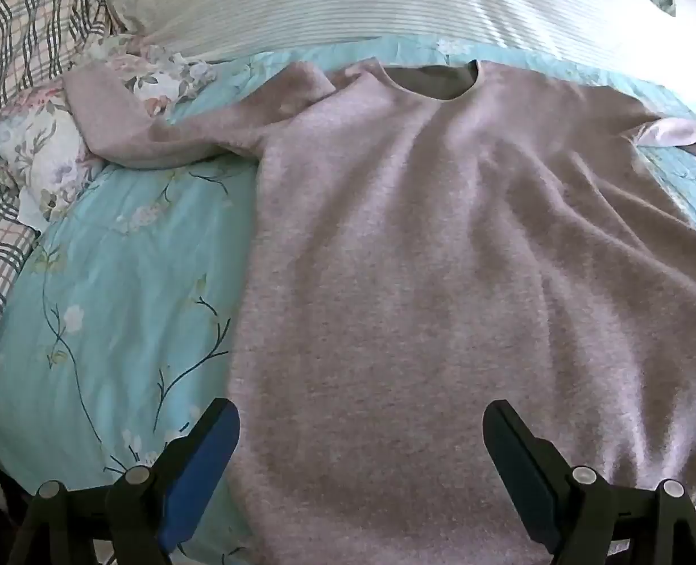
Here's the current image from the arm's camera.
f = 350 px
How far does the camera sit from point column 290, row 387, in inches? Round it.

About 7 inches from the camera.

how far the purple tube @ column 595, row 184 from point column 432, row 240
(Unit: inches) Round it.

This image doesn't seem to have a purple tube in it.

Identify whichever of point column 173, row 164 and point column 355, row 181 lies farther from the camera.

It's point column 173, row 164.

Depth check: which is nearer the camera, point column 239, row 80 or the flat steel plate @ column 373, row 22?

I can't tell, because I don't see any flat steel plate.

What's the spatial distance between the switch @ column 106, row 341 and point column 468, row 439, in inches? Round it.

I can't tell, because I don't see any switch.

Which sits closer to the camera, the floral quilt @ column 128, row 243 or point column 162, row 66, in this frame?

Closer: the floral quilt @ column 128, row 243

